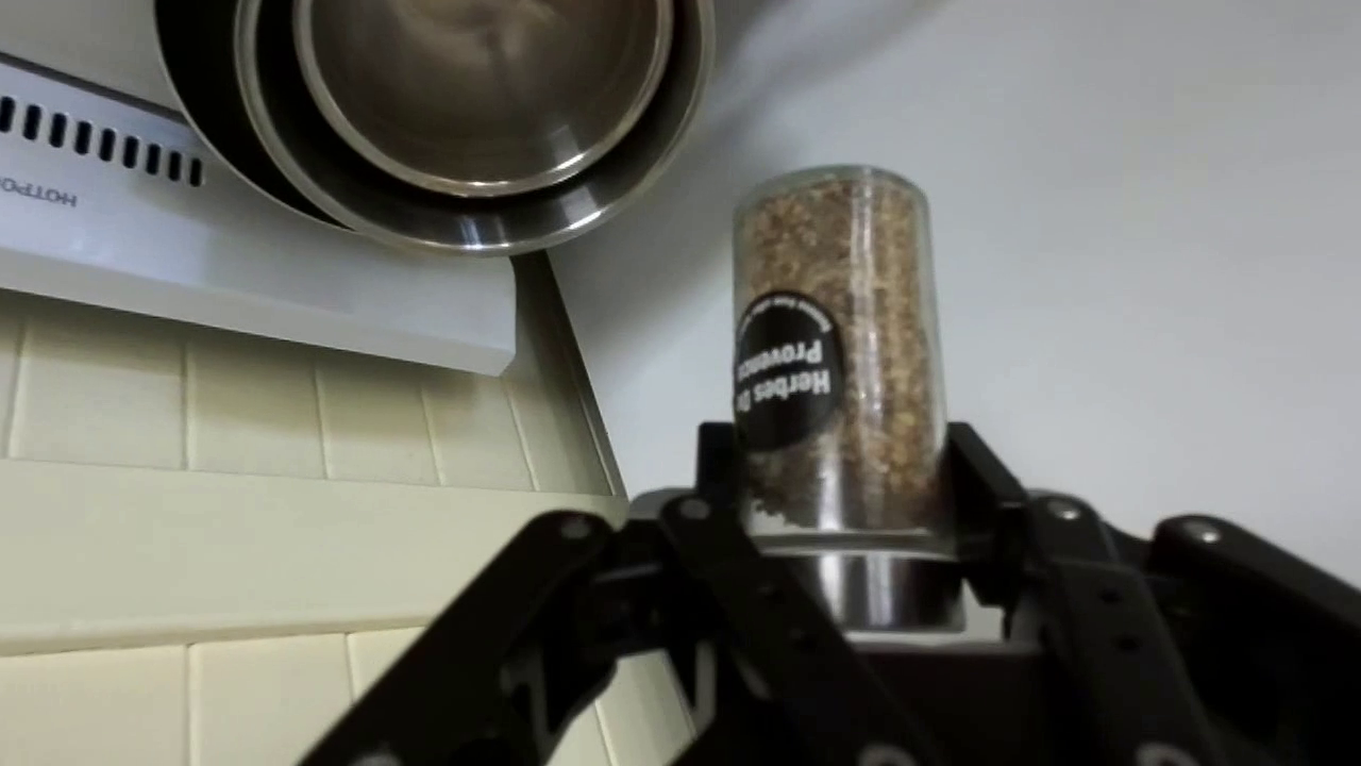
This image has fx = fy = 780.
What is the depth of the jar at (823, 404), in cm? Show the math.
Physical span ≈ 4.1 cm
Endpoints: (733, 413), (944, 394)
Apparent span = √((944 - 733)² + (413 - 394)²) = 212 px
Depth = focal length × physical span / apparent span = 780 × 4.1 / 212 = 15.1 cm
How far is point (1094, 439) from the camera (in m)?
0.410
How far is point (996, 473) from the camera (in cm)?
14.1
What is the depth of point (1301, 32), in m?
0.362
